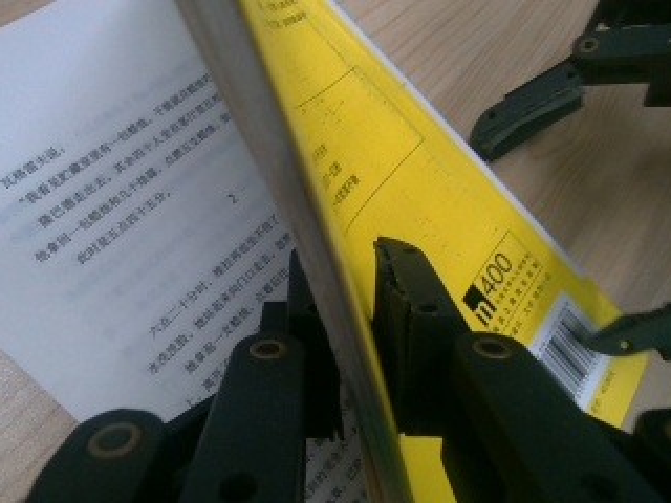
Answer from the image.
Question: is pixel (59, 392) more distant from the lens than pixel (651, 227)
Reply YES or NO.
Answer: NO.

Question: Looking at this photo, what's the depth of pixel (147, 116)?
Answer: About 139 millimeters.

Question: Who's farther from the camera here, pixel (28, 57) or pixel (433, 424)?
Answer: Pixel (28, 57).

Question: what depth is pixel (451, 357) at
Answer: About 74 millimeters.

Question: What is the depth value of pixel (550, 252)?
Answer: About 179 millimeters.

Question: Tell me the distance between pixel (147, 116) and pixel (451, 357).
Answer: About 117 millimeters.

